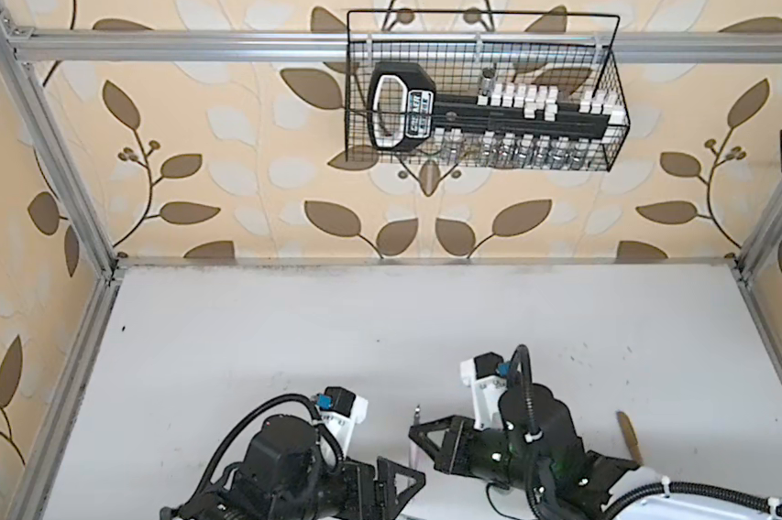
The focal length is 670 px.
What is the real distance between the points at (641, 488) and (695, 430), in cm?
47.1
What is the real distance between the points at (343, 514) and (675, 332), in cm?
68.3
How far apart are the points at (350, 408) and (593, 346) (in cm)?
51.3
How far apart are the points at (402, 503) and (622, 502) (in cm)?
24.5
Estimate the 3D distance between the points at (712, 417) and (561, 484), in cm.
46.0
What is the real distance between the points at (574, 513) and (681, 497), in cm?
10.5
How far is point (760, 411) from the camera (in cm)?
102.0
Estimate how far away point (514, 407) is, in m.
0.68
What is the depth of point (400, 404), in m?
0.85
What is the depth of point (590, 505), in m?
0.63
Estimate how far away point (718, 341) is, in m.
1.11
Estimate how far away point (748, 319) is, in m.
1.14
